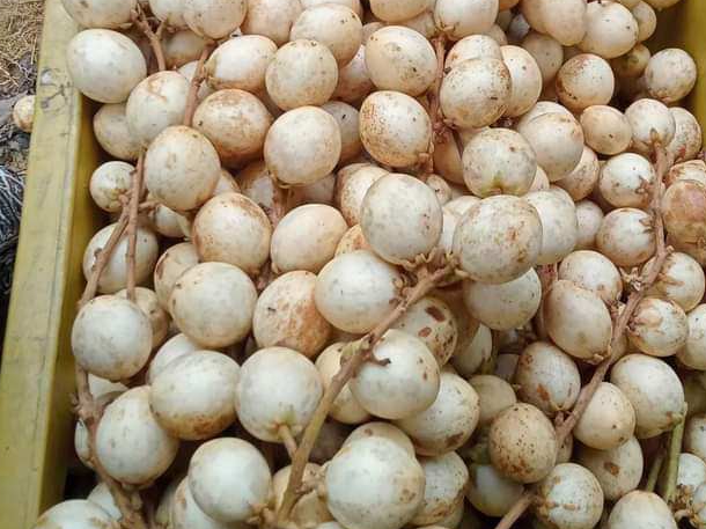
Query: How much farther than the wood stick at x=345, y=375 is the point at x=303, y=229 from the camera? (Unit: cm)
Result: 8.8 cm.
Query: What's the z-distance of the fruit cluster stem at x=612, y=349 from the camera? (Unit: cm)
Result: 61.7 cm or so.
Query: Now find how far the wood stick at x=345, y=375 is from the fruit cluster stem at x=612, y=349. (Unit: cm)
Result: Approximately 16.0 cm.
